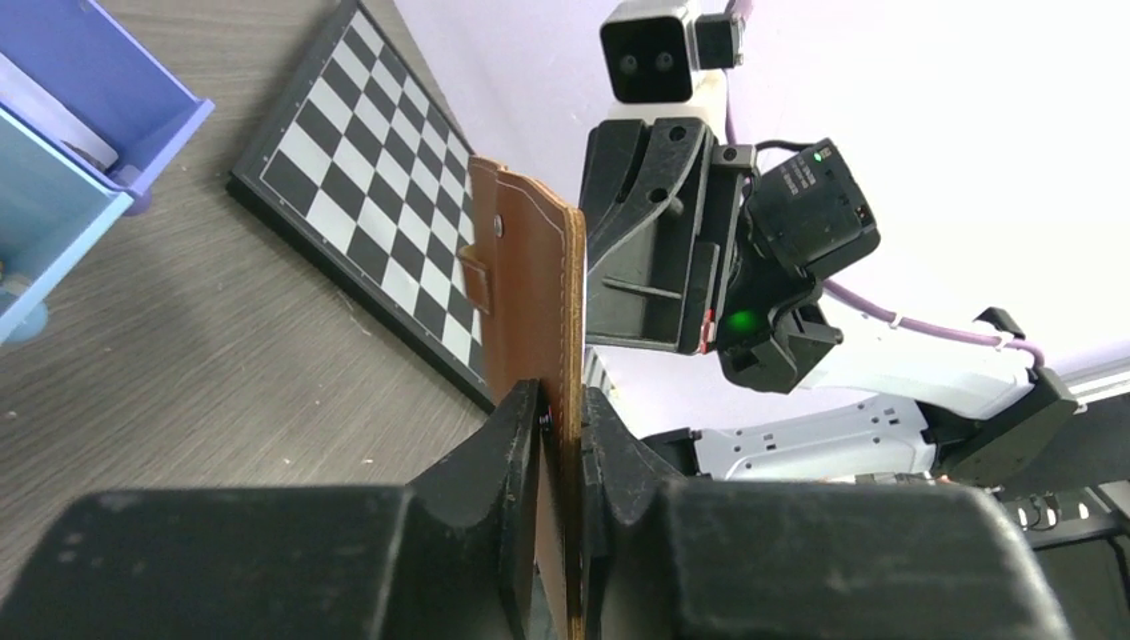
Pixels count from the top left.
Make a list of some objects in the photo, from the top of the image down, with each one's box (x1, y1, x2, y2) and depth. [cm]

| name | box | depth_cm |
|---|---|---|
| blue plastic bin | [0, 0, 213, 343] | 20.3 |
| black and white checkerboard | [231, 0, 486, 404] | 45.0 |

